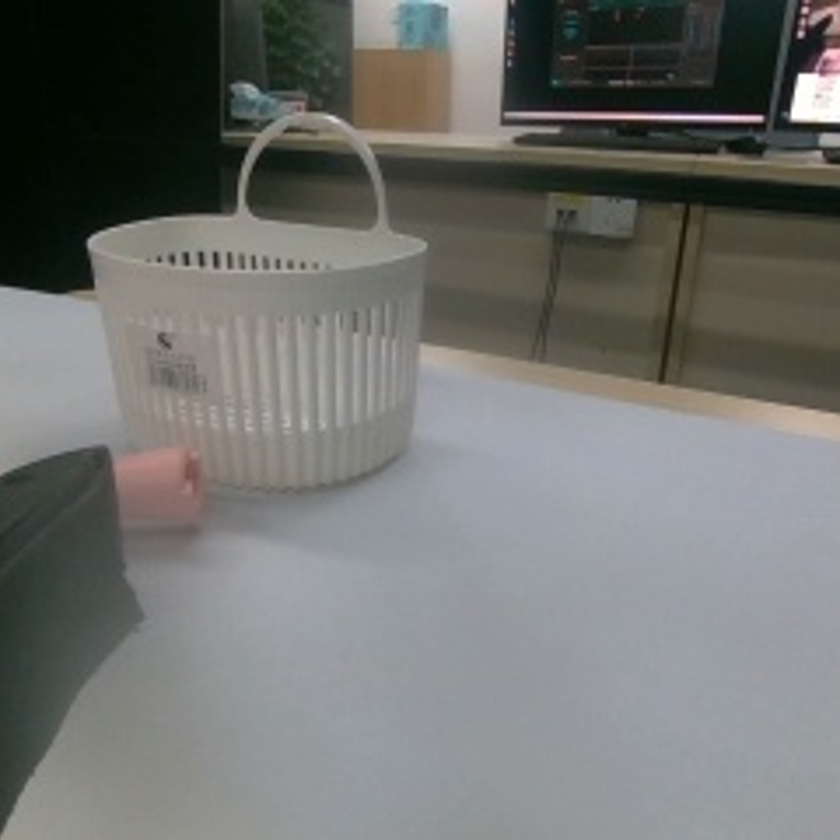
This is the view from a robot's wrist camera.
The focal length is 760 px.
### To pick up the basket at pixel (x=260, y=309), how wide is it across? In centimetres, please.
14.0 cm

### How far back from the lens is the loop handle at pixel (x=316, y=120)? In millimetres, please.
373 mm

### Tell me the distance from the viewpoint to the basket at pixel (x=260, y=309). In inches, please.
11.8 in

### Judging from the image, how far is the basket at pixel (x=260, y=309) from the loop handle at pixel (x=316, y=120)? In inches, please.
5.0 in

